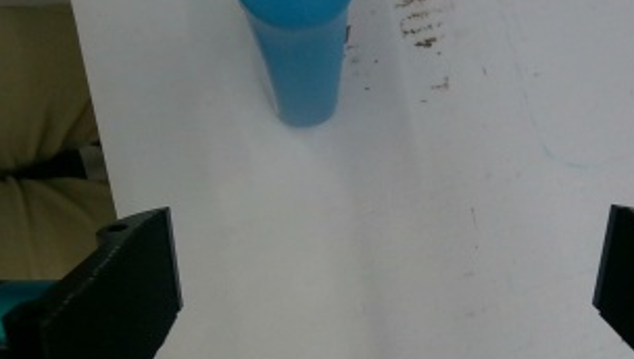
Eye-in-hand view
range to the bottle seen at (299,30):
168 mm
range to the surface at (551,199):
315 mm
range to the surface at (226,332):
299 mm
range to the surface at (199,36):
326 mm
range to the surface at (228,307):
302 mm
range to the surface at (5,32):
455 mm
